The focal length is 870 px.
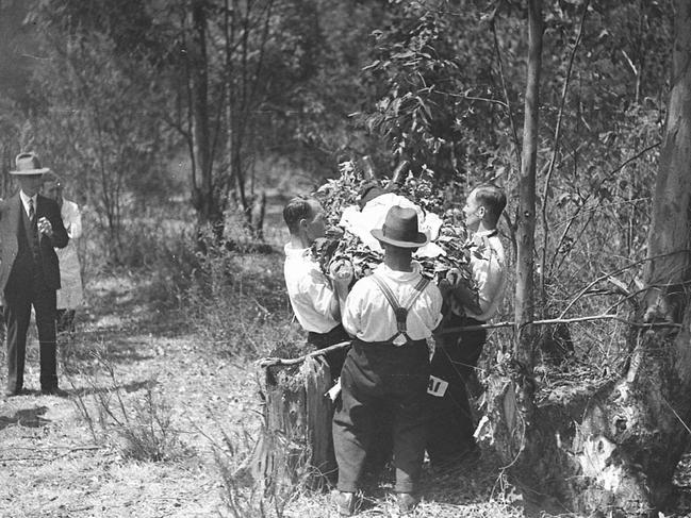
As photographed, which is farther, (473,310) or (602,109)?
(602,109)

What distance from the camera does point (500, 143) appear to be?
8.14 meters

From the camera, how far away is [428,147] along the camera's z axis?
6.53 metres

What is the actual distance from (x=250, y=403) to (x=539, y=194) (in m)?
3.03

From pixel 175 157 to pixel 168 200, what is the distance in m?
1.06

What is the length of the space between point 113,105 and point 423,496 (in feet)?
31.6

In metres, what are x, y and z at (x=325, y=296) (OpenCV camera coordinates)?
(-0.11, 0.21, 4.86)

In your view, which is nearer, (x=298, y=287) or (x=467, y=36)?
(x=298, y=287)

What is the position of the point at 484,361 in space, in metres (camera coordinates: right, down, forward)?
(0.99, 0.73, 6.20)

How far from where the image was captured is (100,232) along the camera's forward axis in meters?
12.9

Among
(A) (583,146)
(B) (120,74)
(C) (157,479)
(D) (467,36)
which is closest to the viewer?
(C) (157,479)

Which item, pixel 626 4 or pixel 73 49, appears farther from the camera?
pixel 73 49

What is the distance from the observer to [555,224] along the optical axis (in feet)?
23.3

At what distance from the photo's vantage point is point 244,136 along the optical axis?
1414cm

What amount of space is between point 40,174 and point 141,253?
542 cm

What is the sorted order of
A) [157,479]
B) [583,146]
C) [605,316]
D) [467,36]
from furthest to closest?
[467,36], [583,146], [157,479], [605,316]

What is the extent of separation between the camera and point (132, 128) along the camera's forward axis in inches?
522

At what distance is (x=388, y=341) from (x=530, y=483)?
1129 millimetres

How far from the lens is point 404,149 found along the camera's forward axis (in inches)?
267

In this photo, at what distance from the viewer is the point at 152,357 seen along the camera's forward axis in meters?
8.88

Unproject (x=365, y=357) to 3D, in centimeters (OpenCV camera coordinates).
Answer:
(11, 52, 455)

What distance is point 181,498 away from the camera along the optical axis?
5.18 metres

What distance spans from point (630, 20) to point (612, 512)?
537cm
